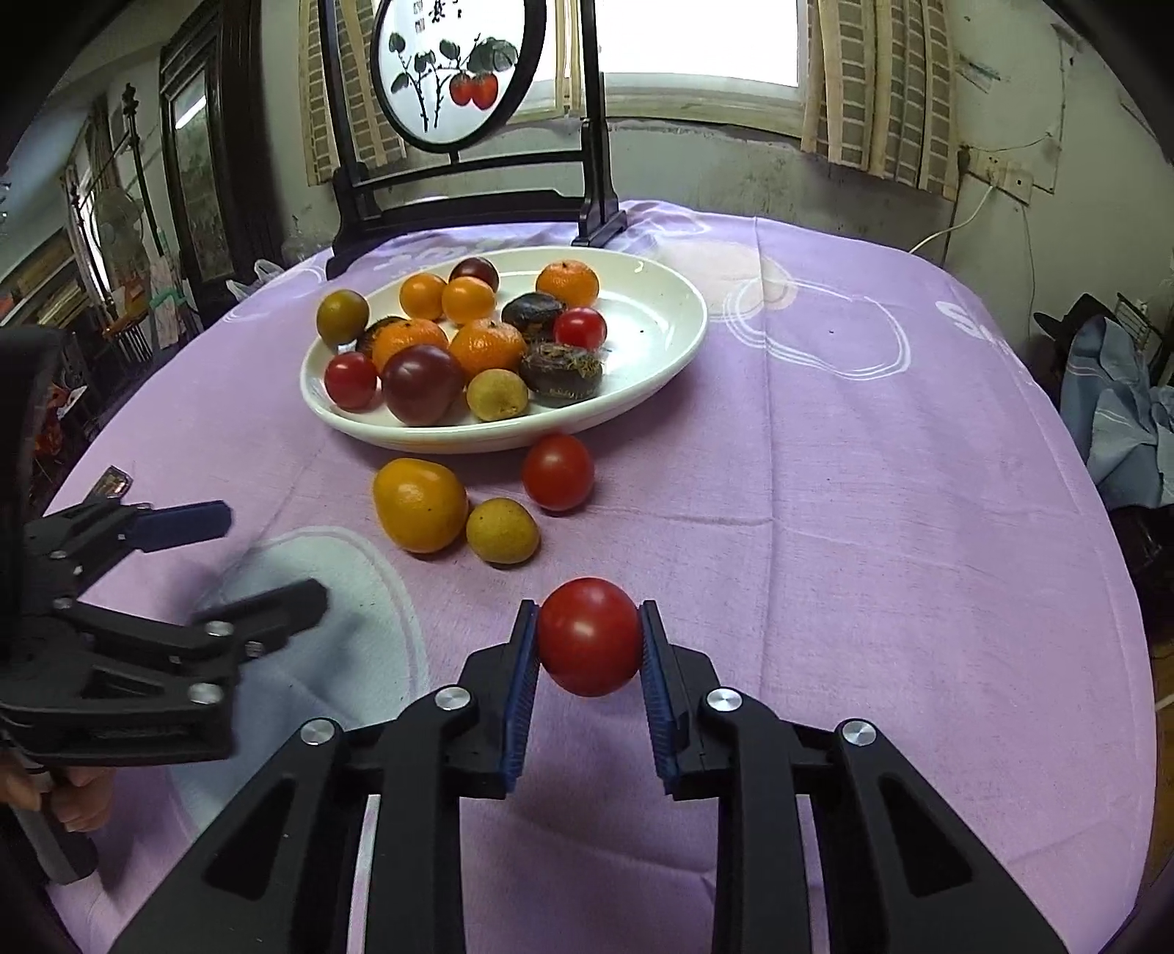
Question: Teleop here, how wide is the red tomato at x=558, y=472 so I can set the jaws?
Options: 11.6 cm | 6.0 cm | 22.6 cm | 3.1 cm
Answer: 3.1 cm

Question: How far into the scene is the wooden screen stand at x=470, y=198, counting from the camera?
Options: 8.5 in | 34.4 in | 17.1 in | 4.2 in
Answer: 17.1 in

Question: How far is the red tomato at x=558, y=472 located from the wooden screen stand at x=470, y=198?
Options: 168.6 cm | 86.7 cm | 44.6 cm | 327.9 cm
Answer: 44.6 cm

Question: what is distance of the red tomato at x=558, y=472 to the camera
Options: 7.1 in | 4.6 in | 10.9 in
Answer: 7.1 in

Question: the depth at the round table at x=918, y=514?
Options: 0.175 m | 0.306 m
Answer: 0.175 m

